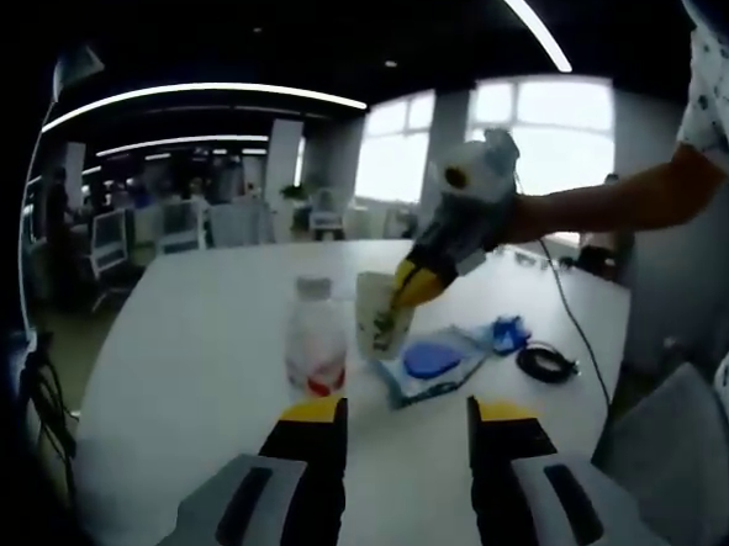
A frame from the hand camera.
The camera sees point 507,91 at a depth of 2.1 m.
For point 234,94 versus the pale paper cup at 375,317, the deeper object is point 234,94.
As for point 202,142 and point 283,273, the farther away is point 202,142.
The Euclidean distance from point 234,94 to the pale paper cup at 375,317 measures 5.2 m.
